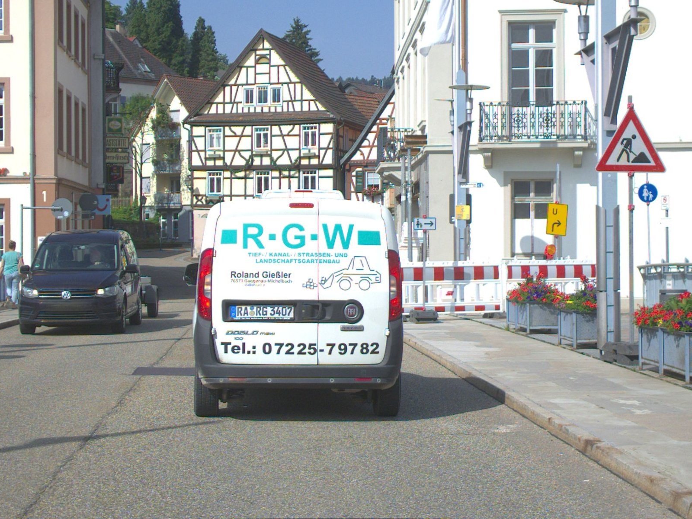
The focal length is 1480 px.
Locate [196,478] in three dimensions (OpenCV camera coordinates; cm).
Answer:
(-94, 137, 935)

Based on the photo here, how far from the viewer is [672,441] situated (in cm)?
1039

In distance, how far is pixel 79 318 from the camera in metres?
24.8

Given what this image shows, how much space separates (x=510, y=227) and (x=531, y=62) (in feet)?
24.4

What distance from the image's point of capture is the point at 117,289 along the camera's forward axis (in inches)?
1019

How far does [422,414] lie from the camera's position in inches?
504

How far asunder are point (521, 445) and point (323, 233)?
2.46 metres

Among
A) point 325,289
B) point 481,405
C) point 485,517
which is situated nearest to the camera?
point 485,517

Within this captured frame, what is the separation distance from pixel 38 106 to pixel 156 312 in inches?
641

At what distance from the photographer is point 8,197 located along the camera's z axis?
43.0m

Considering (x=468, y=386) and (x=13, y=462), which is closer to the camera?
(x=13, y=462)

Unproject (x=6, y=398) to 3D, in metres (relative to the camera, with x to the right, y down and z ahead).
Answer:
(-3.19, 1.30, 13.90)

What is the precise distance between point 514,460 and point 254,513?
268 cm

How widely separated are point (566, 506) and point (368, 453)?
2.30 meters

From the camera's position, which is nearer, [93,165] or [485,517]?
[485,517]

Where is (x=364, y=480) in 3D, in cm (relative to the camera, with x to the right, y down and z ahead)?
(12, 136, 916)

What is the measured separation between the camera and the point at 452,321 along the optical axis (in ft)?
87.0

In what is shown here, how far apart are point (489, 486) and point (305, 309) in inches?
126

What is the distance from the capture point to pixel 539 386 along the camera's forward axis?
14241 millimetres

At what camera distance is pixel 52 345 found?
21438 millimetres

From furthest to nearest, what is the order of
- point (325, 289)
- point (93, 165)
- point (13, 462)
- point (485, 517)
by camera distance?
point (93, 165), point (325, 289), point (13, 462), point (485, 517)

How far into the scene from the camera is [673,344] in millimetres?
14924

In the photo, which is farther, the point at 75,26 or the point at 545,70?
the point at 75,26
